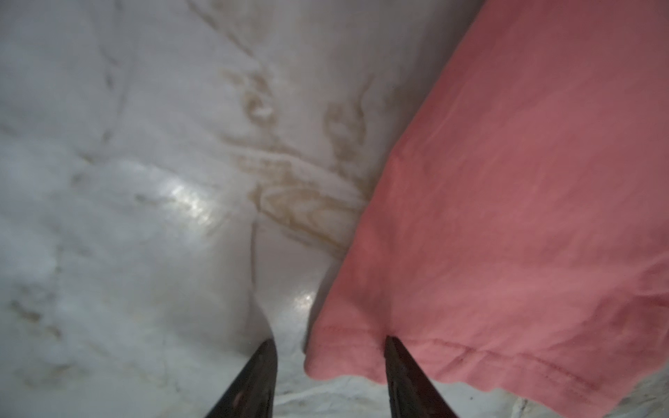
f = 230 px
left or right to line up w/ the cloth at (x=507, y=260)?
right
Give the along-axis distance from the fingertip plane to the cloth at (x=507, y=260). Report lengths in centimeters.
approx. 1.1 centimetres
In the gripper's frame, what's the up/down move from the current aim to the cloth at (x=507, y=260)? Report lengths in centimeters.
up: 3.4 centimetres
